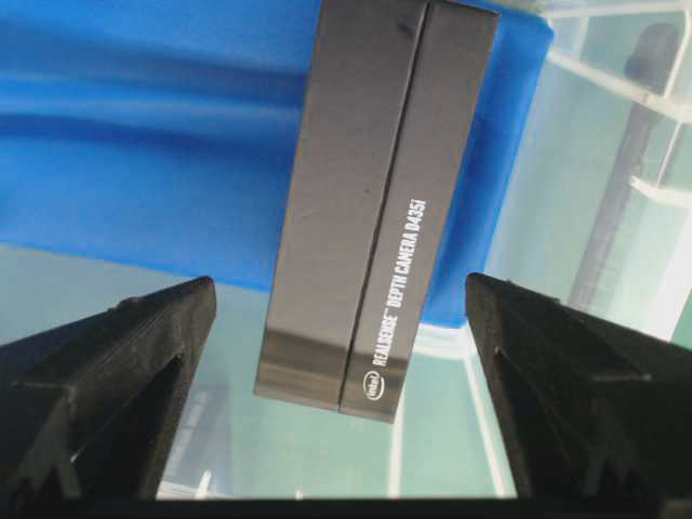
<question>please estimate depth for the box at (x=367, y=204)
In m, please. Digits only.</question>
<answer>0.229</answer>
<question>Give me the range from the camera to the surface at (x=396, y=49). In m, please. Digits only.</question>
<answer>0.212</answer>
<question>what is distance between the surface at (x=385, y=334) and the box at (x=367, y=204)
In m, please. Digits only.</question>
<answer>0.046</answer>
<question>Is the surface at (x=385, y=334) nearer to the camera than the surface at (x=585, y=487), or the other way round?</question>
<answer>surface at (x=585, y=487)</answer>
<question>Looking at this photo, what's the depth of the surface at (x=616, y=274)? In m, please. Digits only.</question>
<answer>0.229</answer>
